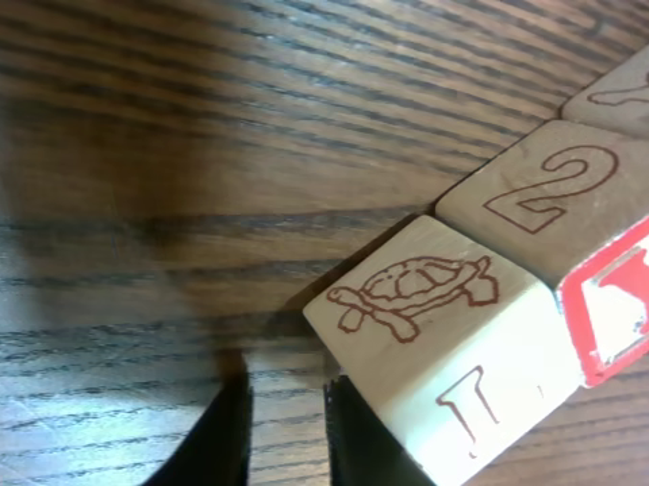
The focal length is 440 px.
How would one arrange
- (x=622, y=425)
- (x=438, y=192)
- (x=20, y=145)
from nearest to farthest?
1. (x=20, y=145)
2. (x=438, y=192)
3. (x=622, y=425)

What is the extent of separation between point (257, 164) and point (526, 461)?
13.7cm

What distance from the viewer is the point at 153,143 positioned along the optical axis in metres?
0.066

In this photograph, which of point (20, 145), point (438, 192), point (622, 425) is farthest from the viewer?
point (622, 425)

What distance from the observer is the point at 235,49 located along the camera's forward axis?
64 millimetres

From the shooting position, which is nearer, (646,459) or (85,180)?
(85,180)

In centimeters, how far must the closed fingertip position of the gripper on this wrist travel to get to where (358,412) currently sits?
2.5

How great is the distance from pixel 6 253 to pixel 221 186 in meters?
0.036

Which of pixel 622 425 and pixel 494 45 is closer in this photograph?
pixel 494 45

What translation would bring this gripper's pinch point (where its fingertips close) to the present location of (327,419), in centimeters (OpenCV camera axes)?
(1.0, 0.5, 0.3)

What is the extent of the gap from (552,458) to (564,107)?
0.121 m

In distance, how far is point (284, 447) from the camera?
107 mm

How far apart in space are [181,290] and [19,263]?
0.087 feet

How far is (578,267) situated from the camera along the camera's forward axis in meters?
0.067

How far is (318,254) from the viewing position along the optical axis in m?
0.085

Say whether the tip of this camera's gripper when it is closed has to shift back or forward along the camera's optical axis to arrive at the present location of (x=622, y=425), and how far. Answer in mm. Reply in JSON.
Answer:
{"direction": "forward", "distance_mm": 63}

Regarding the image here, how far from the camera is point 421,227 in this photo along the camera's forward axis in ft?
0.282

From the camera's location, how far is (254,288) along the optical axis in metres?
0.084

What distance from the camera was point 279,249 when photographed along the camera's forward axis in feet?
0.268

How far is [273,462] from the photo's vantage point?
108mm

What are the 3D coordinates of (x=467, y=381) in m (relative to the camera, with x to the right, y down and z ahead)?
(0.022, 0.021, 0.069)

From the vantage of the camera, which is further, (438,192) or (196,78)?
(438,192)

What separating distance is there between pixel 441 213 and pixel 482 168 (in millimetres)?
12

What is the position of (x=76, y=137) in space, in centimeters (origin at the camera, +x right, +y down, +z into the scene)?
(-3.7, -1.6, 6.2)

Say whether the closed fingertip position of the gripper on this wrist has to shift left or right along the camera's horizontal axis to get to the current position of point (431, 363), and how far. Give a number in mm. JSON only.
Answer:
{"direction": "right", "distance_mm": 25}

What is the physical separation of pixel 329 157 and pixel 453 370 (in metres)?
0.040

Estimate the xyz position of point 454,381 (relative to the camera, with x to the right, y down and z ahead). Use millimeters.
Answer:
(20, 21, 68)
